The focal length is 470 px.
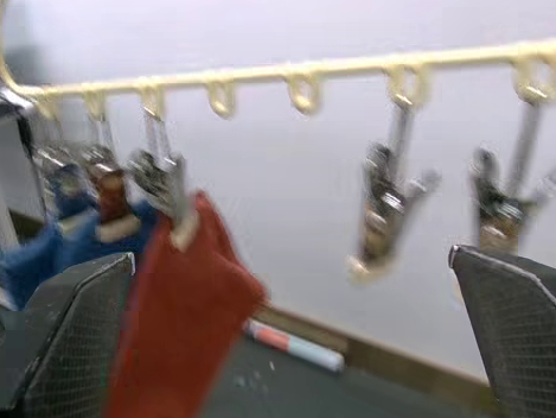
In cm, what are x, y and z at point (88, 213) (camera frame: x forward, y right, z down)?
(26.3, -11.0, 0.3)

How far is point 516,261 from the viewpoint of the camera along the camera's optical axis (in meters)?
0.09

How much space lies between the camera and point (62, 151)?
0.846 ft

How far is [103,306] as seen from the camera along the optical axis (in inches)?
3.35

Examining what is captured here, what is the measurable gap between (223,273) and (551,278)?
232 millimetres

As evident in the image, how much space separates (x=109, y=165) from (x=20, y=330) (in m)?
0.18

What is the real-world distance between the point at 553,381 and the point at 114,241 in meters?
0.23

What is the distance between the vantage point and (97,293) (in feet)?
0.27

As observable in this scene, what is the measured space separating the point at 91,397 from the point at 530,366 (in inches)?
2.93

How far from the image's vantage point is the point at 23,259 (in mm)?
240

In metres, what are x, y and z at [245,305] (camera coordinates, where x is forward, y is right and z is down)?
(0.320, -0.022, 0.067)

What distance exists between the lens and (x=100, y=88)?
26.7 cm

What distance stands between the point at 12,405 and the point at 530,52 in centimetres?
18.7

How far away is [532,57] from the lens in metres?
0.17

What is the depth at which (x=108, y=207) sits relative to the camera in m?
0.25

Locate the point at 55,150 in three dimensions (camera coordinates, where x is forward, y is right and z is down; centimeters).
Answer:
(25.8, -12.8, -3.4)

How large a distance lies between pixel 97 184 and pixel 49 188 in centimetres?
4.2

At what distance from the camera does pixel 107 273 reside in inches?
3.47
